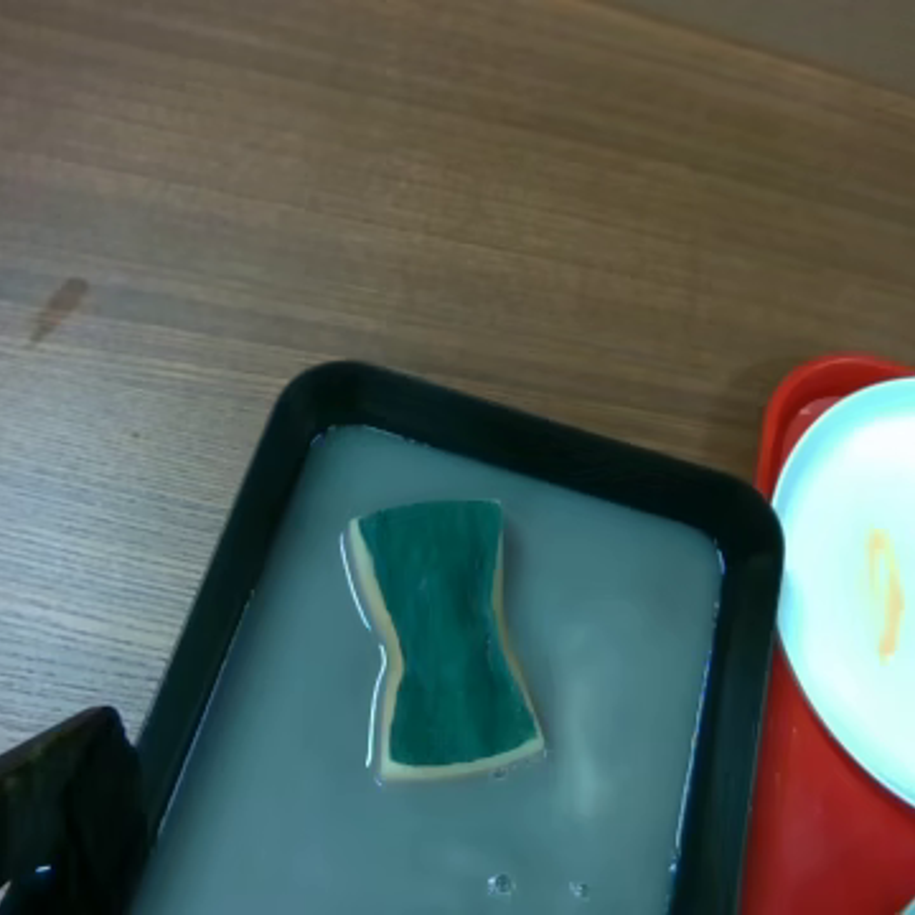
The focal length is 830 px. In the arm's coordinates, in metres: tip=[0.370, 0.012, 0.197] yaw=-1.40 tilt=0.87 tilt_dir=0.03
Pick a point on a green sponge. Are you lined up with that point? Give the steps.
Green sponge: pixel (456, 725)
Where the gripper would land if it went straight down: (442, 789)
Offset right in the picture ≈ 0.001 m
Offset up in the picture ≈ 0.019 m
Picture right, in the arm's axes = (cos(yaw), sin(yaw)) = (cos(-1.40), sin(-1.40)) = (0.170, -0.985)
Picture up, in the arm's axes = (-sin(yaw), cos(yaw)) = (0.985, 0.170)
Move = offset right × picture right + offset up × picture up = 0.001 × (0.170, -0.985) + 0.019 × (0.985, 0.170) = (0.019, 0.002) m
Target = tip + move = (0.370, 0.012) + (0.019, 0.002) = (0.389, 0.014) m
Distance to move = √(0.019² + 0.002²) = 0.019 m
Lined up (within 0.02 m)? 0.019 < 0.02, so yes
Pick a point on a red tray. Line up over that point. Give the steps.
Red tray: pixel (845, 850)
Where the gripper would land if it went straight down: (442, 789)
Offset right in the picture ≈ 0.148 m
Offset up in the picture ≈ -0.018 m
Picture right, in the arm's axes = (cos(yaw), sin(yaw)) = (cos(-1.40), sin(-1.40)) = (0.170, -0.985)
Picture up, in the arm's axes = (-sin(yaw), cos(yaw)) = (0.985, 0.170)
Move = offset right × picture right + offset up × picture up = 0.148 × (0.170, -0.985) + (-0.018) × (0.985, 0.170) = (0.007, -0.149) m
Target = tip + move = (0.370, 0.012) + (0.007, -0.149) = (0.377, -0.137) m
Distance to move = √(0.007² + (-0.149)²) = 0.149 m
Lined up already (within 0.02 m)? 0.149 ≥ 0.02, so no
